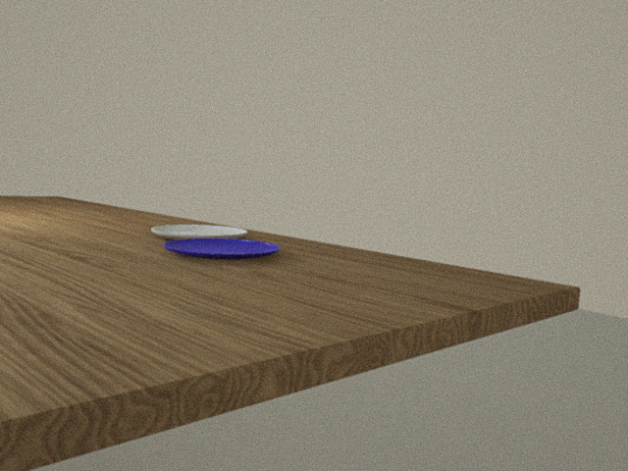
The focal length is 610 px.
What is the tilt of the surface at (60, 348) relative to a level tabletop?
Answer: 0 degrees
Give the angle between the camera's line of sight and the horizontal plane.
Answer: 6 degrees
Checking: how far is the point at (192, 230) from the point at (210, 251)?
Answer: 26.4 centimeters
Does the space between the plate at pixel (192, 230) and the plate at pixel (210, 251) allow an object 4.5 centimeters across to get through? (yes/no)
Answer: no
